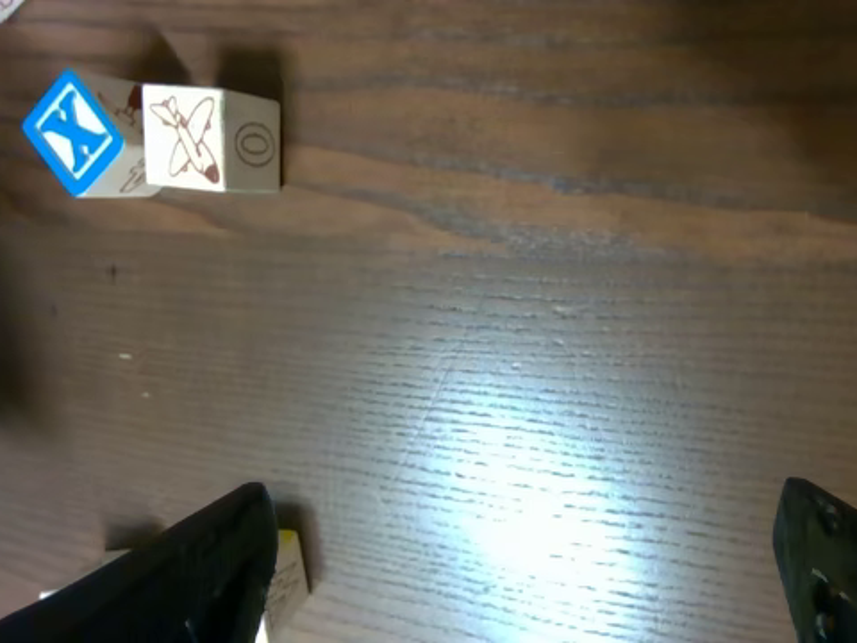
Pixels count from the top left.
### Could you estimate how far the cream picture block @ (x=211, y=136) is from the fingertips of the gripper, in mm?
About 149 millimeters.

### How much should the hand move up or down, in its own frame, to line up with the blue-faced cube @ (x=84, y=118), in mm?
Up 54 millimeters.

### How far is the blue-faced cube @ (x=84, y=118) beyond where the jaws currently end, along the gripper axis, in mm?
About 118 millimeters.

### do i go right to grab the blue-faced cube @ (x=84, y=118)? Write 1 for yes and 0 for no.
0

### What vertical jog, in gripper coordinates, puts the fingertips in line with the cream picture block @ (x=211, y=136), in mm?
Up 49 millimeters.

